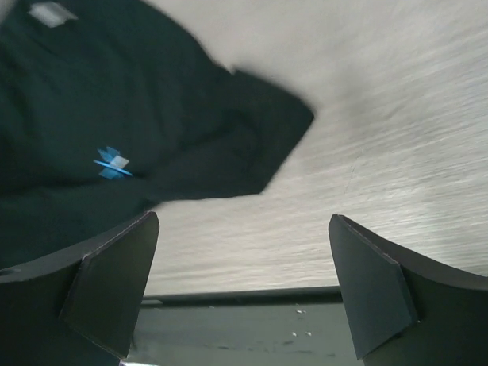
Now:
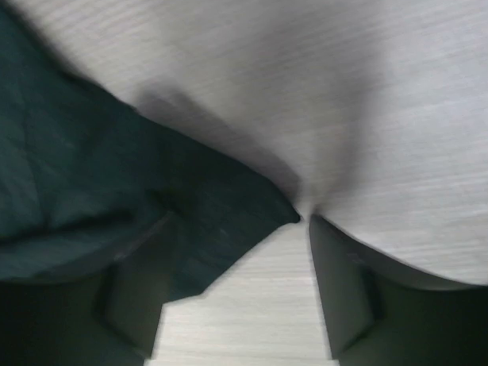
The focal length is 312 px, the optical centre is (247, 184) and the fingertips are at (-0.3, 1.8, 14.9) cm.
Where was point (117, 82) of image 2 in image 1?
[227, 54]
